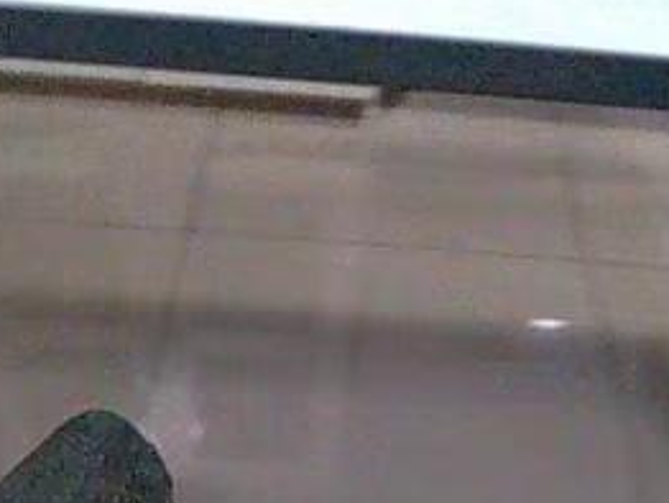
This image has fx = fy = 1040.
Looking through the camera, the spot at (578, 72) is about 0.326 m away.
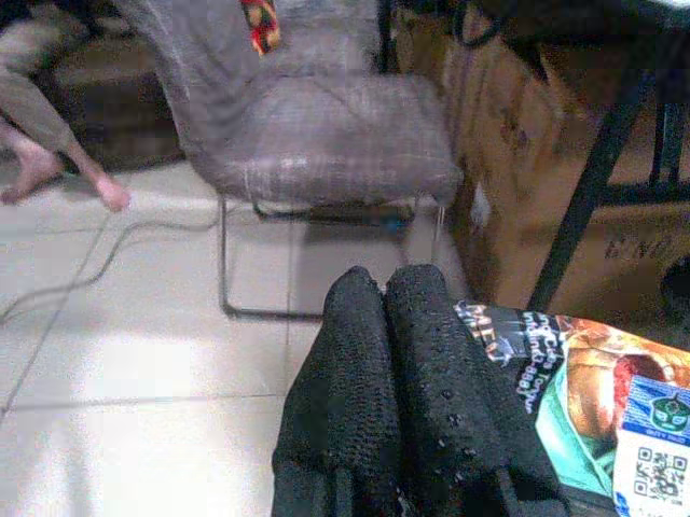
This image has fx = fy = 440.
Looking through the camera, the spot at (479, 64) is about 1.007 m away.
